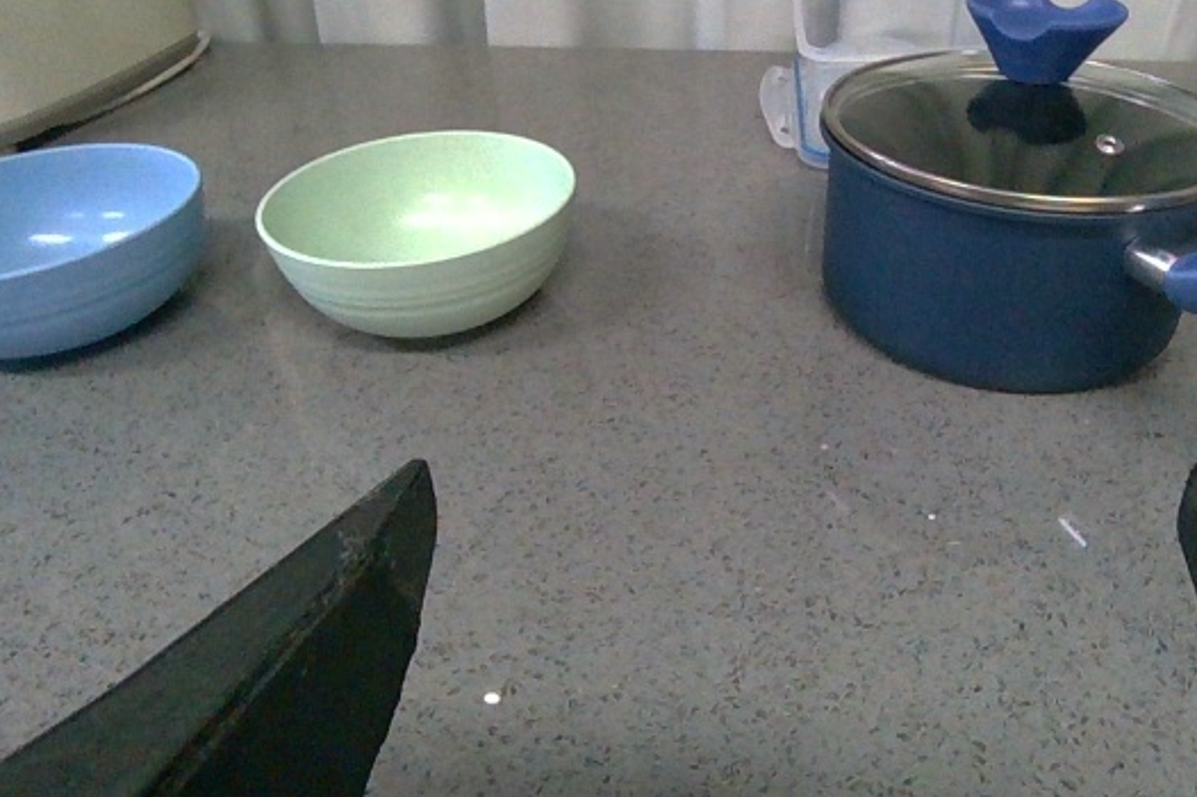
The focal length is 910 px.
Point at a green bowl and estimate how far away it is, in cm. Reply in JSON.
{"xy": [413, 235], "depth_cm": 44.9}
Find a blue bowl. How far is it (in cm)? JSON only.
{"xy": [94, 226], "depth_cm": 44.4}
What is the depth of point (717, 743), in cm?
23.8
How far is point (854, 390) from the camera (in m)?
0.366
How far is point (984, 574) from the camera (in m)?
0.286
